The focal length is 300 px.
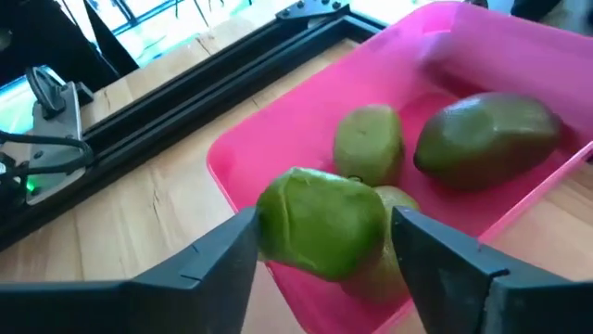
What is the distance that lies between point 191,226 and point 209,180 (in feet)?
0.136

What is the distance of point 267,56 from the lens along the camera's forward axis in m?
0.300

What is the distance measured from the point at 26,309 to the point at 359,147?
6.35 inches

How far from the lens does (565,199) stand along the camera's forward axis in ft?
0.536

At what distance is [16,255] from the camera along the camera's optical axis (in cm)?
25.3

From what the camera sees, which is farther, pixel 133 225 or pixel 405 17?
pixel 133 225

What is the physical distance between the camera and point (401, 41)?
0.199 m

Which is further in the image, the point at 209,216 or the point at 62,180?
the point at 62,180

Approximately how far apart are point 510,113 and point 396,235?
0.323ft

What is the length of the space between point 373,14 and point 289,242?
0.288m

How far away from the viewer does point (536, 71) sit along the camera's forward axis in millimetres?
167

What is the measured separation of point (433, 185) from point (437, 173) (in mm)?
23

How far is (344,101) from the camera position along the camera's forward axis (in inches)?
7.81

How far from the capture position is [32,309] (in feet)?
0.110

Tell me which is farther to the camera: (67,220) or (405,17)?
(67,220)

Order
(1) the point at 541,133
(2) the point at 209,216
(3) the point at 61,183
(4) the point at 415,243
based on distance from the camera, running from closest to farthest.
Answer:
1. (4) the point at 415,243
2. (1) the point at 541,133
3. (2) the point at 209,216
4. (3) the point at 61,183

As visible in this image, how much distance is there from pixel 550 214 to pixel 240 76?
0.261 meters

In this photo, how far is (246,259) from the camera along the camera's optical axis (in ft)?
0.276

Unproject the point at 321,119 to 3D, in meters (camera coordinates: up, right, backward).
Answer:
(0.032, 0.012, -0.196)

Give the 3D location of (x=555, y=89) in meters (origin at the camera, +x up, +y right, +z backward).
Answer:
(0.042, 0.137, -0.160)

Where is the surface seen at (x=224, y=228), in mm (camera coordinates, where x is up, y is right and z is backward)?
(-17, -21, -82)

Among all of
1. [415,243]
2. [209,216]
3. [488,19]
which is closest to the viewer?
[415,243]

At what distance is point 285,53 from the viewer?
297mm
